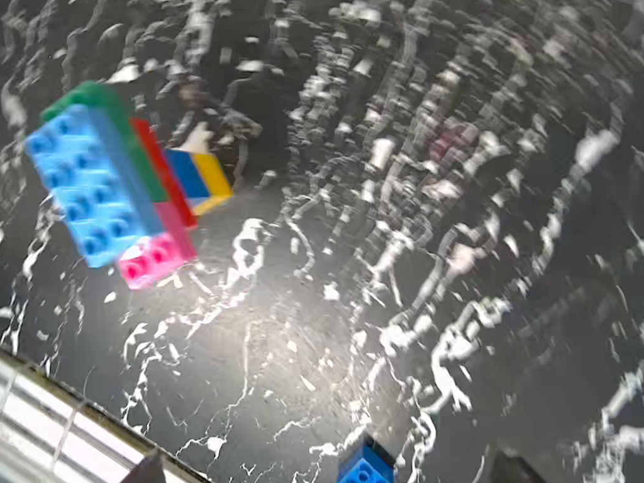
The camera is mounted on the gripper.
the way the dark blue lego brick at (188, 176) has to move sideways to be horizontally centred in the shot: right.
The side of the image the blue building block at (75, 147) must move toward to reach the dark blue lego brick at (188, 176) is the right.
In the camera's frame, moving the green brick at (92, 95) to where the dark blue lego brick at (188, 176) is takes 28 millimetres right, 30 millimetres down and 56 millimetres forward.
